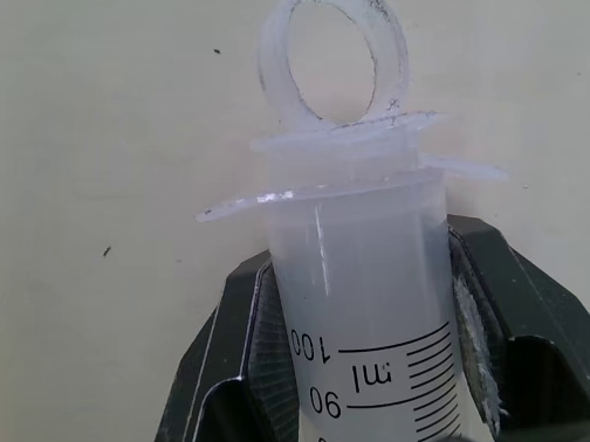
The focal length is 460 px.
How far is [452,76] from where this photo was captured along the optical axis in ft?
0.329

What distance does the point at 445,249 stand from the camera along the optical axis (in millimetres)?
82

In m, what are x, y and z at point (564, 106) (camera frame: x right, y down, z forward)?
(0.060, -0.025, 0.100)

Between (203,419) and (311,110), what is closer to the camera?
(203,419)

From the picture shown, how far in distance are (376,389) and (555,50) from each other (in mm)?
82

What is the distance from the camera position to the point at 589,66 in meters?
0.099

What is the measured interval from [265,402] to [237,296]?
0.062ft

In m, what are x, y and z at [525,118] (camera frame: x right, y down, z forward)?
(0.051, -0.023, 0.101)

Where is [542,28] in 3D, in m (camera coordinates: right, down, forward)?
(0.055, -0.043, 0.100)

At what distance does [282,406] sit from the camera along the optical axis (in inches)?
3.02

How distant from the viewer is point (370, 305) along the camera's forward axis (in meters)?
0.077

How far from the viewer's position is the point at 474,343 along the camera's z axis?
0.242 ft

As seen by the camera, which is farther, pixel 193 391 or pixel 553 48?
pixel 553 48

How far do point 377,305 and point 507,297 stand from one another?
0.021 m

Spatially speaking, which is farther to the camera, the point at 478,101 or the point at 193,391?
the point at 478,101

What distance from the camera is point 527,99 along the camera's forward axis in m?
0.100

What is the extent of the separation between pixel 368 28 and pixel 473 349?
0.063m

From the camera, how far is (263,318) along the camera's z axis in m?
0.077

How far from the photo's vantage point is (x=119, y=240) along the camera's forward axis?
0.109 metres

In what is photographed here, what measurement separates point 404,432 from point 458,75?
74 millimetres

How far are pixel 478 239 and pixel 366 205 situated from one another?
0.021 m
